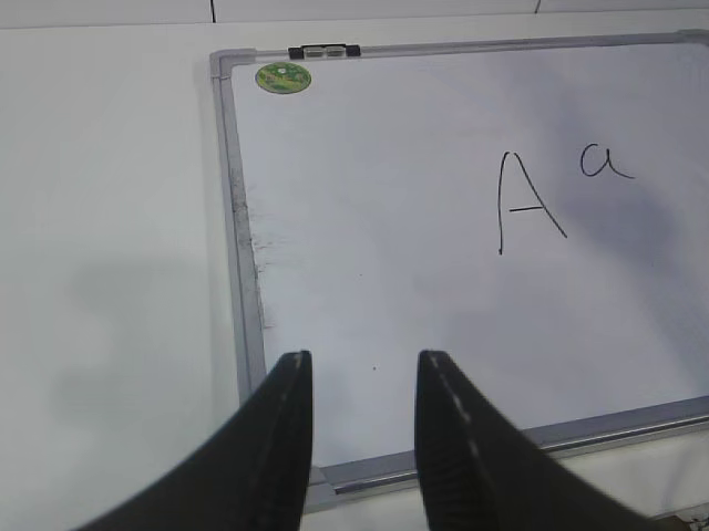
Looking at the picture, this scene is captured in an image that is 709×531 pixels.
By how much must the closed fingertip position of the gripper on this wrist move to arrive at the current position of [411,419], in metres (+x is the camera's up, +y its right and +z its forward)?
(-0.071, 0.031, 0.205)

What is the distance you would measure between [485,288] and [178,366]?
0.215m

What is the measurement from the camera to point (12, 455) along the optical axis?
301 millimetres

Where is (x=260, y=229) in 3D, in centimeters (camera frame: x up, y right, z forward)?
(1.3, -7.1, 41.3)

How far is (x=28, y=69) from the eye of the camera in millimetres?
526

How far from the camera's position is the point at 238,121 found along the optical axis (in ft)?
1.612

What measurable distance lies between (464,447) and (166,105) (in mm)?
494

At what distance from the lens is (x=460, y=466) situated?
0.079 m

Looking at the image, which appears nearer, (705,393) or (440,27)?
(705,393)

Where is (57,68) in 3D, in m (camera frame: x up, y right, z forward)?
(0.173, -0.287, 0.530)

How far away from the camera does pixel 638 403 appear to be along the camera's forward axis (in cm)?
34.4

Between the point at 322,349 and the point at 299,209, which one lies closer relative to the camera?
the point at 322,349

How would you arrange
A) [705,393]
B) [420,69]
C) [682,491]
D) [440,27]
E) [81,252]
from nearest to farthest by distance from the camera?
[682,491] → [705,393] → [81,252] → [420,69] → [440,27]

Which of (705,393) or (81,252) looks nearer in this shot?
(705,393)

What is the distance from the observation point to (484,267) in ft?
1.329

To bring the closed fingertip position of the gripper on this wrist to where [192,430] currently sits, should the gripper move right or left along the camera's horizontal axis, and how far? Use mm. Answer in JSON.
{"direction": "left", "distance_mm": 96}

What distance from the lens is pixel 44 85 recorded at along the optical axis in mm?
511

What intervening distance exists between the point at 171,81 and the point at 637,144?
17.52 inches

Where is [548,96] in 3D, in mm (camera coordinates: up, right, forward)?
(151, 194, 549)

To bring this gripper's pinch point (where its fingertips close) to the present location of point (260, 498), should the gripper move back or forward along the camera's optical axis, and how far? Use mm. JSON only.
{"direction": "back", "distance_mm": 53}

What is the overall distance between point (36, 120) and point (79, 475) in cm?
32.4

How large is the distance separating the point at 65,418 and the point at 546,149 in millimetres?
428

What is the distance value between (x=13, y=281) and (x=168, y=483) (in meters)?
0.366

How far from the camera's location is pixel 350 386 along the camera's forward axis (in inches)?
13.23

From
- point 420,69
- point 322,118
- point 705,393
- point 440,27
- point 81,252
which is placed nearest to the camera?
point 705,393

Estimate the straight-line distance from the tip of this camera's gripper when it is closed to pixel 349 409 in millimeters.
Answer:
216

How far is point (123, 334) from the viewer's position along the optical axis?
13.91 inches
